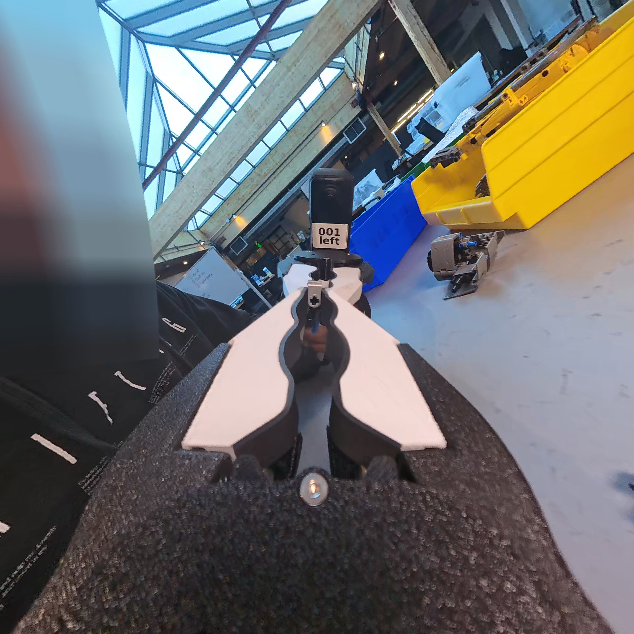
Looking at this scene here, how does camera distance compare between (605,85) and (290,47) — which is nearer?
(605,85)

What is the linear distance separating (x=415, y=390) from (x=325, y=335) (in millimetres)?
193

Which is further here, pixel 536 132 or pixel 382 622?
pixel 536 132

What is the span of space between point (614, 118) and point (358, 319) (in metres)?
0.34

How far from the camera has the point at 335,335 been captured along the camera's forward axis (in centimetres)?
10.3

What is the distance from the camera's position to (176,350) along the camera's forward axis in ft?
1.14

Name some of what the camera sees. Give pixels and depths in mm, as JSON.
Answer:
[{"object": "blue bin", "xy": [384, 233], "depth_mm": 496}, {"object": "grey brick assembly", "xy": [463, 261], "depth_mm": 298}]

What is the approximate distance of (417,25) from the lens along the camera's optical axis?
379.8 centimetres

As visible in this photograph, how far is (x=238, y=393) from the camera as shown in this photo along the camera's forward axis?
76 mm

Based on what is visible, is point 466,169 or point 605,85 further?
point 466,169

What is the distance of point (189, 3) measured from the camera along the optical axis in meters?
4.17

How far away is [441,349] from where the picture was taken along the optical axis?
0.23m

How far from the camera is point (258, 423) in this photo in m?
0.07

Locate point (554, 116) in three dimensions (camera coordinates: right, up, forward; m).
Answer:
(0.213, 0.180, 0.238)

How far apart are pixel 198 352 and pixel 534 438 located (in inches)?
14.59

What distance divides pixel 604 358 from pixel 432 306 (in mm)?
165

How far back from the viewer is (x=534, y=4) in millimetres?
3740

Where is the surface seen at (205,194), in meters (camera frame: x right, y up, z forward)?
(-2.100, 2.293, 4.998)
